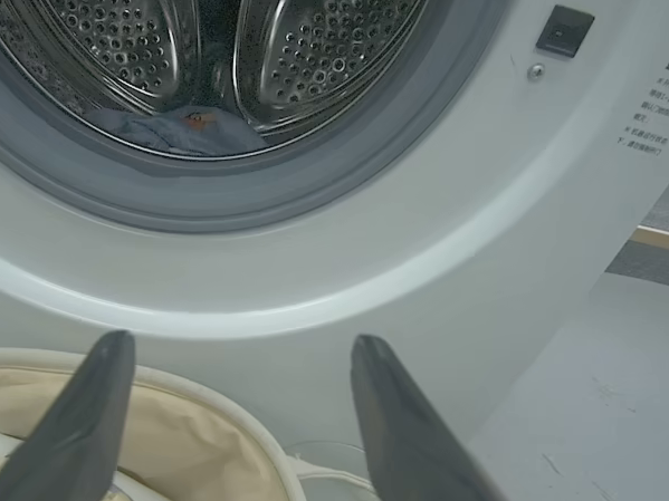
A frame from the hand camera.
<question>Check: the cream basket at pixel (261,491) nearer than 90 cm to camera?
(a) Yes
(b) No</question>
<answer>(a)</answer>
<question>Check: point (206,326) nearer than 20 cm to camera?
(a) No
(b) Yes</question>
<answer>(a)</answer>
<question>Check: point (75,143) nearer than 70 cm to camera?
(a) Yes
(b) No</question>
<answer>(a)</answer>
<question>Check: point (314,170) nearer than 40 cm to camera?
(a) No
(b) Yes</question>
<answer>(b)</answer>
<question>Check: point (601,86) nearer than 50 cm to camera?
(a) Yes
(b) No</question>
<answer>(a)</answer>
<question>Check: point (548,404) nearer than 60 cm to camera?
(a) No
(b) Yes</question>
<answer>(a)</answer>
